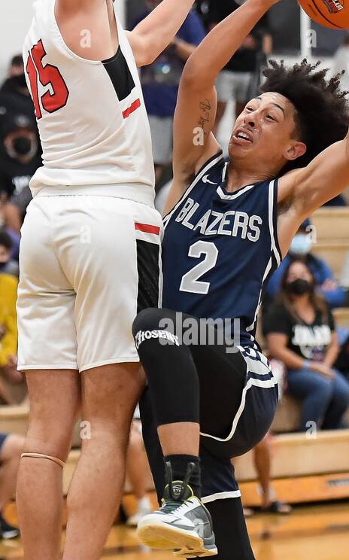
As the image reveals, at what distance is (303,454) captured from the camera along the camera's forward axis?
12008 mm

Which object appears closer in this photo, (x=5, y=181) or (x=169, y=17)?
(x=169, y=17)

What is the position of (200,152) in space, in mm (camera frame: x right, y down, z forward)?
(78, -383, 4751)

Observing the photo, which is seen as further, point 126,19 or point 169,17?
point 126,19

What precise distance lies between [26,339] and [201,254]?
1.80ft

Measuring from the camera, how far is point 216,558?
4.36 meters

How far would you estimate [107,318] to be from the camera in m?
4.29

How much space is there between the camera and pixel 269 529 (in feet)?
35.6

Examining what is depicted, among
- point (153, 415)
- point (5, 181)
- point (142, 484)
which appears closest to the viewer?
point (153, 415)

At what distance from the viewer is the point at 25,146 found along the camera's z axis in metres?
12.9

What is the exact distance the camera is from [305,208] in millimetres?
4552

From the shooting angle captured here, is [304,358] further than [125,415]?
Yes

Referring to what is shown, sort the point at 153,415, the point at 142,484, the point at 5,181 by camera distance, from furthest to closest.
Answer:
the point at 5,181 > the point at 142,484 > the point at 153,415

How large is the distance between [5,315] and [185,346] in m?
7.35

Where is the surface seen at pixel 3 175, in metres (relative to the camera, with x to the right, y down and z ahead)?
(-1.38, -0.84, 12.75)

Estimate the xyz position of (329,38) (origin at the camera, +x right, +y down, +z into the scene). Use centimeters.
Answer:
(157, -246, 1612)

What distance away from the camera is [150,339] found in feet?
13.5

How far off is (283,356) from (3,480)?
8.10ft

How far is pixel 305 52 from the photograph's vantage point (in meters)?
15.9

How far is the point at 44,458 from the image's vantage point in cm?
435

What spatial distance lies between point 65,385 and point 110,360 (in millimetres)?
168

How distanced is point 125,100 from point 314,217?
10074mm

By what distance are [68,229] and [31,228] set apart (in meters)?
0.13
